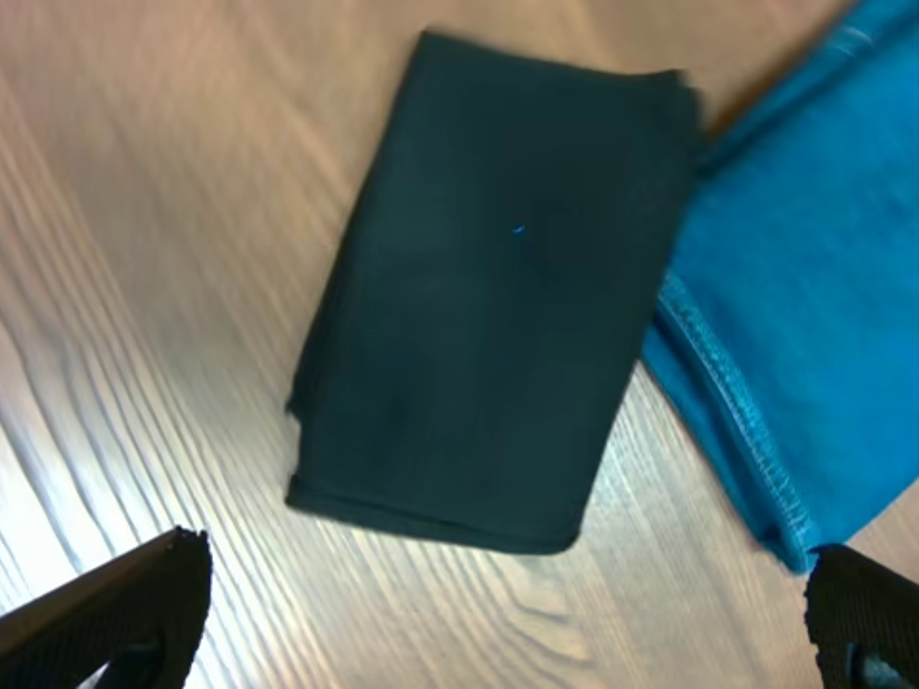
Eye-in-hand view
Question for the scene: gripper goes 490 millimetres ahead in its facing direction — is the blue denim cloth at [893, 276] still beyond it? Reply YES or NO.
NO
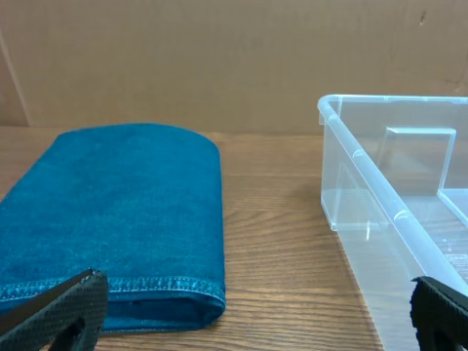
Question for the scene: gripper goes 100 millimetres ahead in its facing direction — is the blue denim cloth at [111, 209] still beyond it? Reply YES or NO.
YES
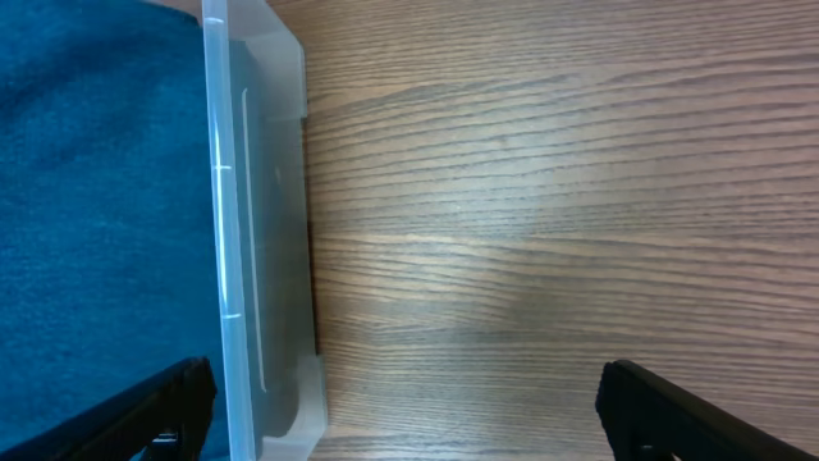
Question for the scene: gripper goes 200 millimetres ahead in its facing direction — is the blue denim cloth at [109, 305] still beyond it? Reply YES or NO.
NO
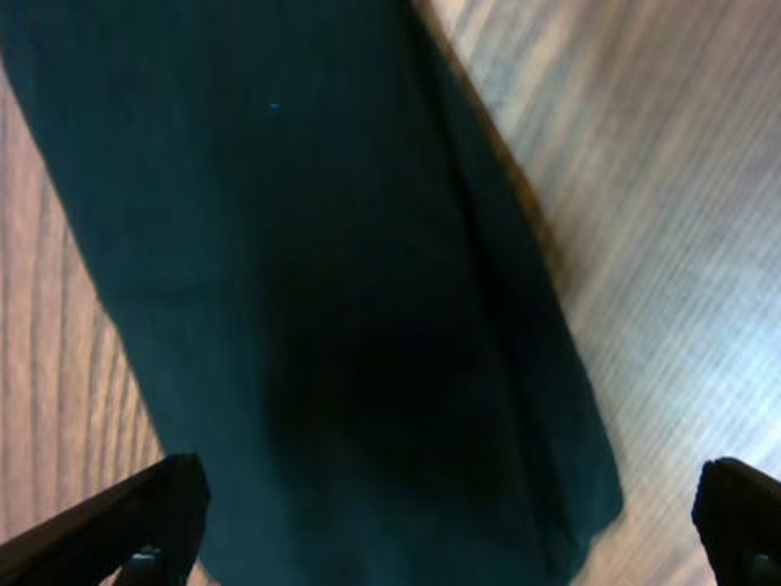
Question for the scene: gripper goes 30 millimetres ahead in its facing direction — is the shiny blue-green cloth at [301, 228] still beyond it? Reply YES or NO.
YES
